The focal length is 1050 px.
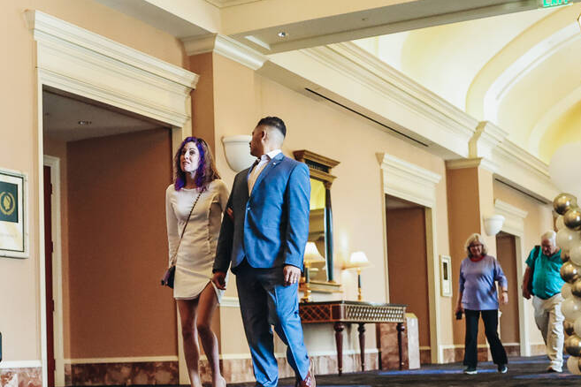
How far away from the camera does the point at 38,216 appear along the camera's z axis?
23.9ft

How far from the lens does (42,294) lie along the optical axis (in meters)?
7.28

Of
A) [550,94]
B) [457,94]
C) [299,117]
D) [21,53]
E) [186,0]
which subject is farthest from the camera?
[550,94]

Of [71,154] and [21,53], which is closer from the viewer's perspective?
[21,53]

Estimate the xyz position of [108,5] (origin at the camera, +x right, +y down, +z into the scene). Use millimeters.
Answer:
(-1457, -1505, 8242)

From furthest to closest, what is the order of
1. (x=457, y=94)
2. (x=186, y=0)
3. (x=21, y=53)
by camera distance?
(x=457, y=94), (x=186, y=0), (x=21, y=53)

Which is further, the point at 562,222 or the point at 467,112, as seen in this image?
the point at 467,112

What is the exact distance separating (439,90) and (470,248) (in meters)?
5.17

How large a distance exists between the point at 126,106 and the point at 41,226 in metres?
1.45

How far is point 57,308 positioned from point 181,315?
4.88 m

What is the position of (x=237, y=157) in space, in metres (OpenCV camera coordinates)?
(-0.47, -0.32, 9.24)

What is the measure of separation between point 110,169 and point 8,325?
9.88ft

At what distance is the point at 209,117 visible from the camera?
9.26 metres

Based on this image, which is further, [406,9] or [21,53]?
[406,9]

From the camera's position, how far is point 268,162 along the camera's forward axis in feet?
16.3

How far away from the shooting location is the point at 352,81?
471 inches

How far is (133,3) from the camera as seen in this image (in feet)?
27.2

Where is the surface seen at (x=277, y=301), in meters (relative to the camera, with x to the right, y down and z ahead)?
(-0.06, 0.50, 4.86)

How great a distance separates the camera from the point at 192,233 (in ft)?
16.8

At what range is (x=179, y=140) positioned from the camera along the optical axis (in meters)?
9.27

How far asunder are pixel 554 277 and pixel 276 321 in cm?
590

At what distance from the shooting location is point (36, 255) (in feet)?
23.8

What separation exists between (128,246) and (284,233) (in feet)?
16.0
